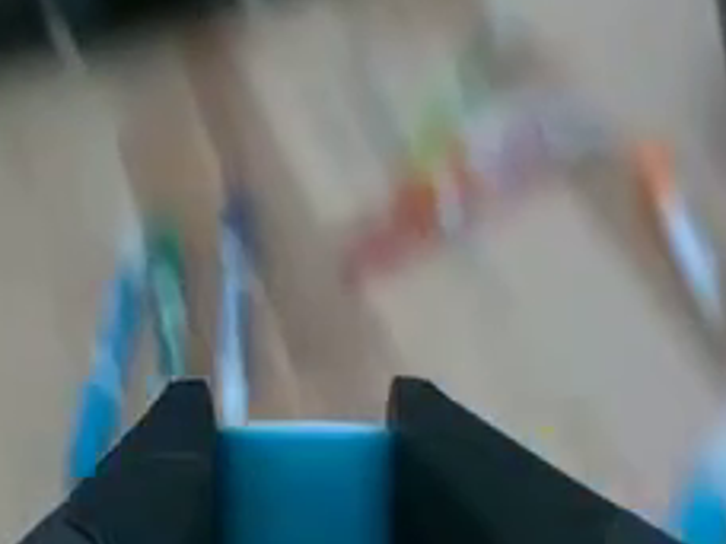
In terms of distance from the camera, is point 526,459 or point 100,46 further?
point 100,46

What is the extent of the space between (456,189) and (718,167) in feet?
0.336

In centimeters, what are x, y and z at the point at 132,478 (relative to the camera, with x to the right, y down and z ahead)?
(-1.8, 1.6, 8.0)

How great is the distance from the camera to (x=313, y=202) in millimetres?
450

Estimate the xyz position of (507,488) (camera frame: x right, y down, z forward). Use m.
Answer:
(0.011, 0.017, 0.082)

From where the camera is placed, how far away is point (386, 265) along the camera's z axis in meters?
0.416

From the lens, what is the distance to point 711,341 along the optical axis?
14.75 inches

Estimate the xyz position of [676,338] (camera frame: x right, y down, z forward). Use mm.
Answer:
(106, 23, 377)

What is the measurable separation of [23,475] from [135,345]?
0.068 metres

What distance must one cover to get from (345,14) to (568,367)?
0.264 meters

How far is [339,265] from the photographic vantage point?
1.374 ft

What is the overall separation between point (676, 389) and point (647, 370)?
1.2 cm

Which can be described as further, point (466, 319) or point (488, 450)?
point (466, 319)

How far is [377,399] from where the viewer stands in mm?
369

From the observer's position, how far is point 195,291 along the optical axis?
41.6 centimetres

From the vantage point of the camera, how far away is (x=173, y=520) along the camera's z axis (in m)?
0.073

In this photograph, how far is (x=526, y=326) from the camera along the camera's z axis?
388 mm

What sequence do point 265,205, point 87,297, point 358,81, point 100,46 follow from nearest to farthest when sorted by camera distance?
point 87,297 → point 265,205 → point 358,81 → point 100,46

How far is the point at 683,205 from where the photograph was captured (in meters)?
0.418

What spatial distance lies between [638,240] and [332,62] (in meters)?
0.189

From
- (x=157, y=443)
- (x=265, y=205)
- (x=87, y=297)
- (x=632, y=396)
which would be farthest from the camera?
(x=265, y=205)

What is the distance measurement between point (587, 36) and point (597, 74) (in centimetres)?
3.4

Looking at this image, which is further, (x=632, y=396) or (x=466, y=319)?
(x=466, y=319)
